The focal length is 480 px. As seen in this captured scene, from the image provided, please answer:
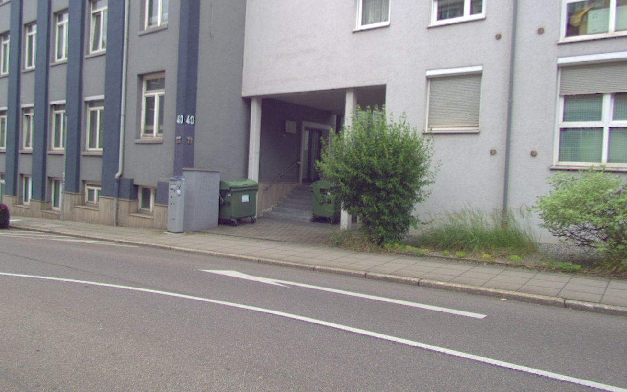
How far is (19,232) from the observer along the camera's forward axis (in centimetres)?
1612

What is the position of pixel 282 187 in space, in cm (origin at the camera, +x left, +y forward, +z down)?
(126, 1879, -32)

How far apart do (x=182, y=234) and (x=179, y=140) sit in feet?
9.42

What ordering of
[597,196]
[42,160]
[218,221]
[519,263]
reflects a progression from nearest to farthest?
[597,196] → [519,263] → [218,221] → [42,160]

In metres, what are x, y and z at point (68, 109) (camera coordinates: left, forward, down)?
(10.06, 18.43, -3.41)

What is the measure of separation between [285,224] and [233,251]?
17.2 feet

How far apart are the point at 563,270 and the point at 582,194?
4.53ft

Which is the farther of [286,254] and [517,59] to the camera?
[517,59]

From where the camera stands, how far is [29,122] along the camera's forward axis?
21.8 meters

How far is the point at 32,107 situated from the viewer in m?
20.9

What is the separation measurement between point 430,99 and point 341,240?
4.50 m

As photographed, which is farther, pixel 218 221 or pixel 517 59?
pixel 218 221

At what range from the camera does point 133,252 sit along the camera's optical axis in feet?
36.9

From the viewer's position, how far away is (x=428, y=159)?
1113 centimetres

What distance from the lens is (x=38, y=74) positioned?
20.1 meters

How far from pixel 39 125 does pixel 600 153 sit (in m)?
20.6

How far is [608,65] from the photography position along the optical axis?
1091cm

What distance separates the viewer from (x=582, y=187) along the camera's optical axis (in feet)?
29.9

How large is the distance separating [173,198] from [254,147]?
384 centimetres

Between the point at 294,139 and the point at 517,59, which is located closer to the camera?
the point at 517,59

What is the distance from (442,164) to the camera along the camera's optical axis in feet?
42.0

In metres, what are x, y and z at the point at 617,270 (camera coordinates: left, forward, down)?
(-4.96, 8.64, 1.19)

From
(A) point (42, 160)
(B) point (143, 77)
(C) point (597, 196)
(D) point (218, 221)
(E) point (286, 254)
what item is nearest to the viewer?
(C) point (597, 196)
